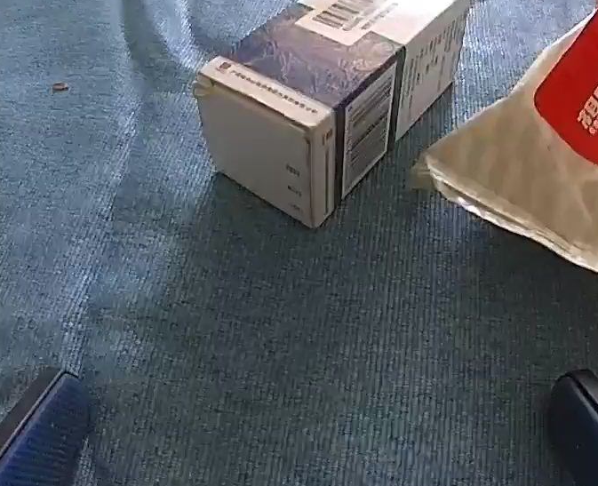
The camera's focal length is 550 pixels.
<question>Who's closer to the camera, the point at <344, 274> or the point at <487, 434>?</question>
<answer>The point at <487, 434>.</answer>
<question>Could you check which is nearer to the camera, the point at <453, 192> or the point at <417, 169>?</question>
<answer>The point at <453, 192>.</answer>
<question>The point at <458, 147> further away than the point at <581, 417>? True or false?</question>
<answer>True.</answer>
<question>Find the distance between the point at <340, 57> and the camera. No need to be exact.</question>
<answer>12 centimetres.</answer>
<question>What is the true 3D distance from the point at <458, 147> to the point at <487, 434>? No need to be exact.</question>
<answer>7 centimetres.</answer>
